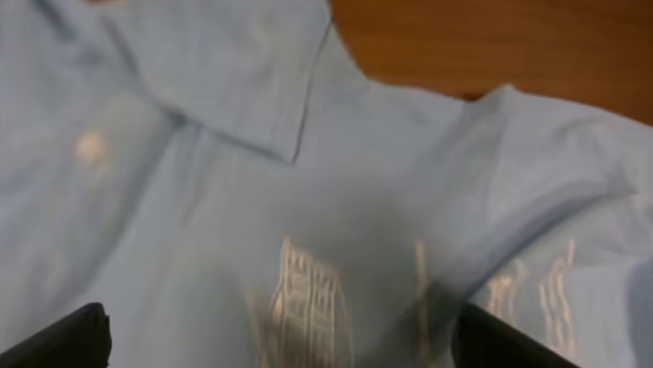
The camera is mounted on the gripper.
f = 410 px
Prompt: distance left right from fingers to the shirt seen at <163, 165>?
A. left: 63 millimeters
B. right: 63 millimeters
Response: A.

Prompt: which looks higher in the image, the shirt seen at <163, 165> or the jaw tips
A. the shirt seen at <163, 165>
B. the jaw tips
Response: A.

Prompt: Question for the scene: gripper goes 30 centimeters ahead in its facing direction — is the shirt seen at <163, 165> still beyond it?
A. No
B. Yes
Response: A.

